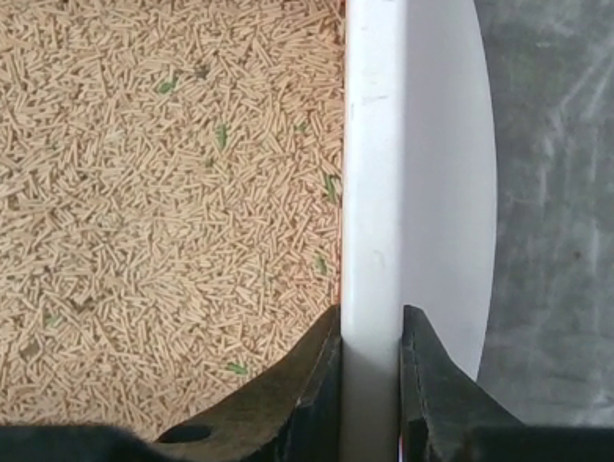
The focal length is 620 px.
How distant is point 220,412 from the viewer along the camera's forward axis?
8.7 centimetres

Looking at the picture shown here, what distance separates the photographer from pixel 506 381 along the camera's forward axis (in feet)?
0.927

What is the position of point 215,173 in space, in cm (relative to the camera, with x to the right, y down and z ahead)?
(-3.8, -2.4, 27.0)

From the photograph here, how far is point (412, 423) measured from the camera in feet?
0.268

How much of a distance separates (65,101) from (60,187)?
36 mm

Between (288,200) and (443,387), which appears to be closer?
(443,387)

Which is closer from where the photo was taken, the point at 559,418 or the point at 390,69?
the point at 390,69

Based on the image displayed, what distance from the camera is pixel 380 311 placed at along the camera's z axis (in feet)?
0.375

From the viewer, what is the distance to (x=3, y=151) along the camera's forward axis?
278mm

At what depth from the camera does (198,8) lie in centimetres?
26.2

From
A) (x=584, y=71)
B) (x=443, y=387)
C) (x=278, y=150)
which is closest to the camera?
(x=443, y=387)

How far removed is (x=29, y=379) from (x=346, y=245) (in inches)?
8.49

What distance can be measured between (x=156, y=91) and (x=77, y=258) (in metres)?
0.078

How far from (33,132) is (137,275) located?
73 millimetres

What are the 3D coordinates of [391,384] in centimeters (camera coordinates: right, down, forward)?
(1.7, 3.0, 11.9)

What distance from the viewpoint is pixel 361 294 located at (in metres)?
0.114

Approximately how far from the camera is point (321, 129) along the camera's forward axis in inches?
10.26

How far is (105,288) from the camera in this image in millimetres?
277

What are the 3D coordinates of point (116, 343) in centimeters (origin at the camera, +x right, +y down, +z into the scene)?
(-8.1, 4.9, 27.8)

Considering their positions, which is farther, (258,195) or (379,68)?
(258,195)

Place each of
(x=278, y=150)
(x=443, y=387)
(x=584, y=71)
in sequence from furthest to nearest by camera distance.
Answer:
(x=584, y=71) → (x=278, y=150) → (x=443, y=387)

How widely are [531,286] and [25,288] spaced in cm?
22.5

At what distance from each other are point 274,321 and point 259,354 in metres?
0.016
